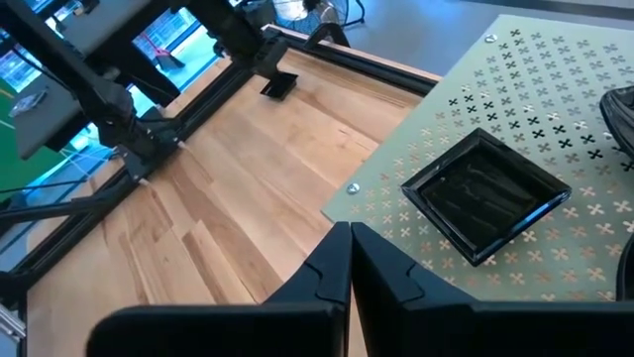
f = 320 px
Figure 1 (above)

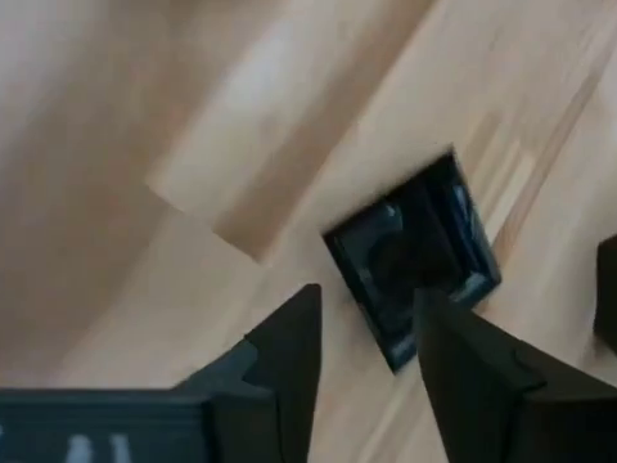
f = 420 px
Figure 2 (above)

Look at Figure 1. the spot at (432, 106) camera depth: 25 centimetres
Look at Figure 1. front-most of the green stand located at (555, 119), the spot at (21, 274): the green stand located at (555, 119)
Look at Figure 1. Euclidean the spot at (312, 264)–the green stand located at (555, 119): 21 centimetres
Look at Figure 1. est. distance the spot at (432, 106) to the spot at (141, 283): 50 centimetres
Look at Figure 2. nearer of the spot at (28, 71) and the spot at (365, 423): the spot at (28, 71)
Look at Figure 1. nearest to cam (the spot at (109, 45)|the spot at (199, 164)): the spot at (199, 164)
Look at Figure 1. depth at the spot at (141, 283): 51 centimetres
